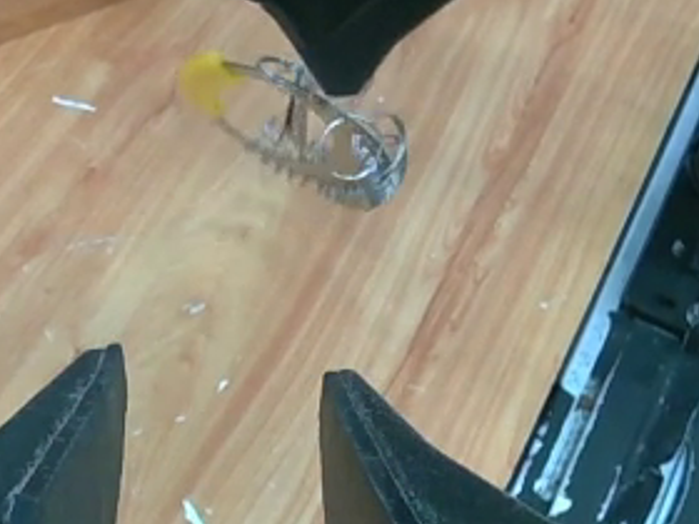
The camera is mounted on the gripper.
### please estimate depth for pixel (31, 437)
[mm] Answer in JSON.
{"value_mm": 104}

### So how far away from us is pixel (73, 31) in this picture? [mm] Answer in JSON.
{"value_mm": 558}

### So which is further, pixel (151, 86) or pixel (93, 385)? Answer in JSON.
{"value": "pixel (151, 86)"}

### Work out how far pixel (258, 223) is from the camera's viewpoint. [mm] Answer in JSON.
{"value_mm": 510}

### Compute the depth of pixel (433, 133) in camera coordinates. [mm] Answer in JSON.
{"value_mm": 547}

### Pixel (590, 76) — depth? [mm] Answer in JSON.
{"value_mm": 574}

